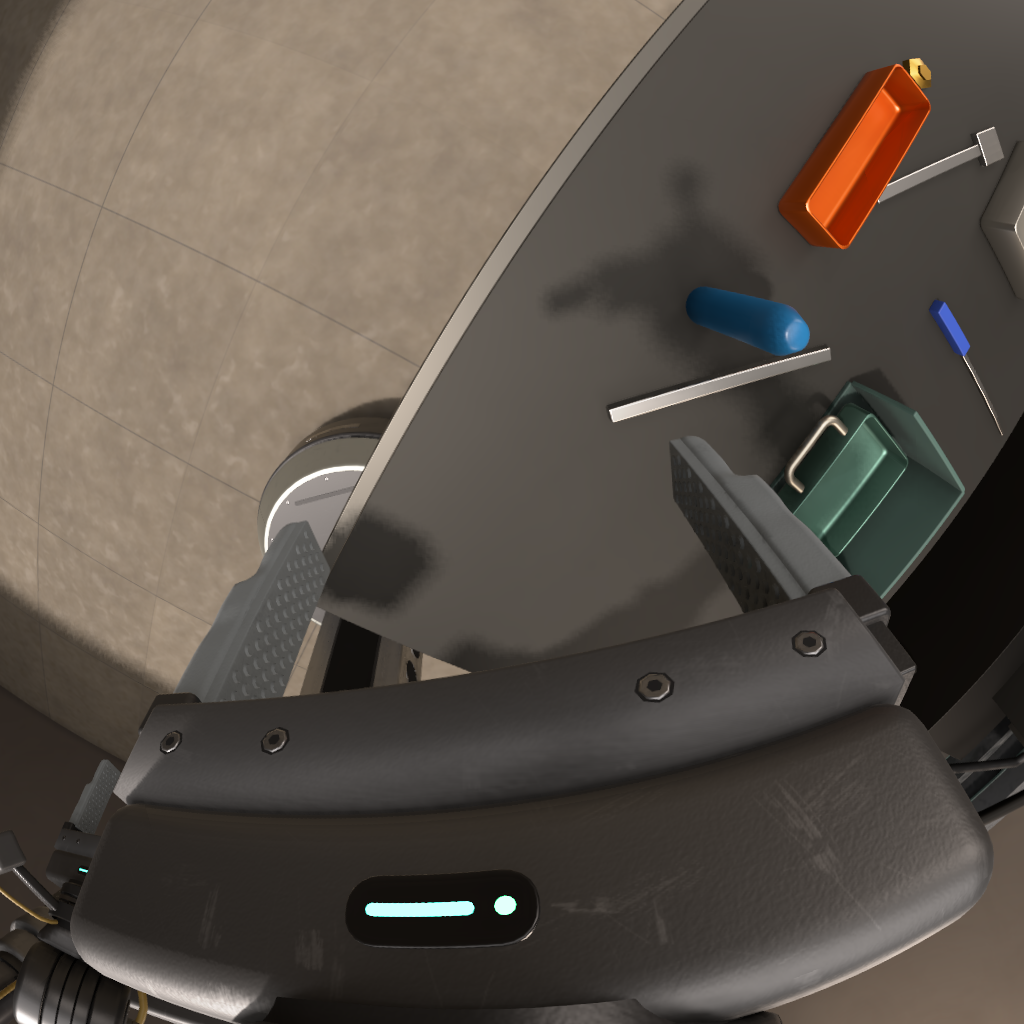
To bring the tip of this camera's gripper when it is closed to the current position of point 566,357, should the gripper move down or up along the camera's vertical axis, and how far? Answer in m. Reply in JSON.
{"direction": "up", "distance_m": 0.132}

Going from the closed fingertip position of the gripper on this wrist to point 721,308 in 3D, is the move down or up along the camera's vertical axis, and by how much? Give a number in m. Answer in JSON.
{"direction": "up", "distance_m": 0.154}

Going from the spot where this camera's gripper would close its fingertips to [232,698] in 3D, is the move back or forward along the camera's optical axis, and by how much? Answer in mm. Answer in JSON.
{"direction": "back", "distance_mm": 59}

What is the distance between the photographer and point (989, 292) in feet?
1.327

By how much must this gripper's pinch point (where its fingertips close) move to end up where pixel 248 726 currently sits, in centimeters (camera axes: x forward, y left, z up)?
(-8.9, 3.1, -3.2)

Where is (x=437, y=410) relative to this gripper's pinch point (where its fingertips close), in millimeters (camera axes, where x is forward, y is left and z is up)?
(291, 58, 88)

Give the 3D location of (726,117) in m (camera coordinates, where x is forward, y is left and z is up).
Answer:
(0.330, -0.186, 0.342)

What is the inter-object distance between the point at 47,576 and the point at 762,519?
2221 millimetres

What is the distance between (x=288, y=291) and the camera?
107.8 cm

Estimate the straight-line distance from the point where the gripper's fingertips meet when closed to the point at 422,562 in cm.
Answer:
37.7

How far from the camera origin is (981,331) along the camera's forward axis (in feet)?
1.408

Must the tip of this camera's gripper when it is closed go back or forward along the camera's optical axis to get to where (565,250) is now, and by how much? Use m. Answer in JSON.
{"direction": "forward", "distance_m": 0.233}

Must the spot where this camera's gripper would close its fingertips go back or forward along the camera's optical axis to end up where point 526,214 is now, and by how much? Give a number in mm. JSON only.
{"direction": "forward", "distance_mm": 215}

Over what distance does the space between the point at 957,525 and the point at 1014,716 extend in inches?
23.08

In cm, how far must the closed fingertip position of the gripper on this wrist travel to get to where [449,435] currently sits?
31.4

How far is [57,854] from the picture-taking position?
0.216m

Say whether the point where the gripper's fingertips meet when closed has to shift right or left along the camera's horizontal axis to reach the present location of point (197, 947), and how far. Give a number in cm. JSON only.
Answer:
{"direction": "left", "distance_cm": 2.7}

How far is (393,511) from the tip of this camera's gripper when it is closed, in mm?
351

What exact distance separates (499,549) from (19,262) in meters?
1.657

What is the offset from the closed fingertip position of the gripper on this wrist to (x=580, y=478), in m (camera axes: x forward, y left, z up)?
(0.333, -0.072, 0.031)
